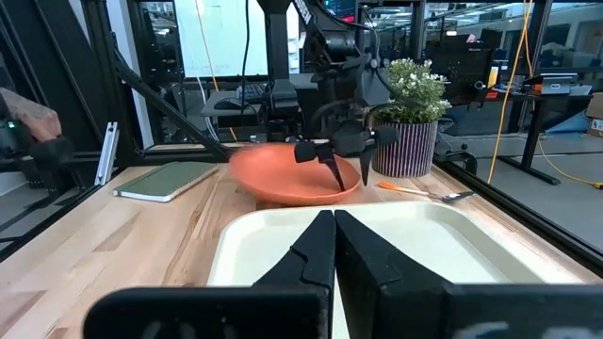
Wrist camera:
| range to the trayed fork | not found |
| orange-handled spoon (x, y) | (426, 192) |
